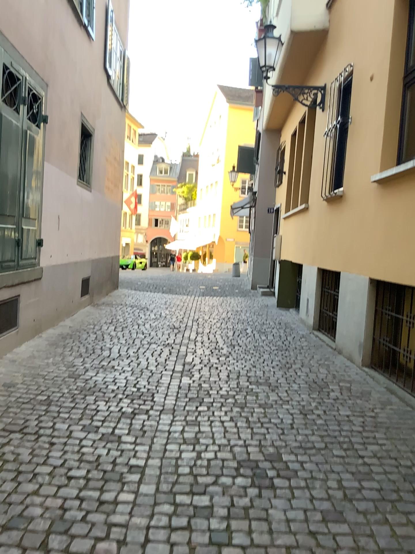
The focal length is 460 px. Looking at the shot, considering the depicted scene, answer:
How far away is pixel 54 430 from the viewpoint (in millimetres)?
3021

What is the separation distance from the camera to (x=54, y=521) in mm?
2061

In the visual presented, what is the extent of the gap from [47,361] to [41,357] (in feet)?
0.52

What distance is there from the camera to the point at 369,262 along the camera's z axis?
4887 millimetres

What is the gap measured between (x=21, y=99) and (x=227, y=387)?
11.7 ft

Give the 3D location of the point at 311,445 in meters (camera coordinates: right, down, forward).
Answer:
(0.68, 1.13, 2.97)

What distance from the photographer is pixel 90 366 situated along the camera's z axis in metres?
4.47

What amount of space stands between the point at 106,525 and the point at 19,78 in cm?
423

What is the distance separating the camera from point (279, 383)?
4254 mm

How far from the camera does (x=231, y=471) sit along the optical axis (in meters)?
2.60

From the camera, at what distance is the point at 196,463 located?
2695 millimetres

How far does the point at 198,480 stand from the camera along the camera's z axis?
2.50 meters

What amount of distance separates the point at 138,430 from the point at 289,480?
3.65ft

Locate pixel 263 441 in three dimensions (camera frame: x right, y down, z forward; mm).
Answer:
(376, 1122, 3018)

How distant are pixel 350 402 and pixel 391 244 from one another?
66.7 inches

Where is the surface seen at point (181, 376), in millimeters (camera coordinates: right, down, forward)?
(-239, 1006, 4367)

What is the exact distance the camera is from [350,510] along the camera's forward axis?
2.26 meters
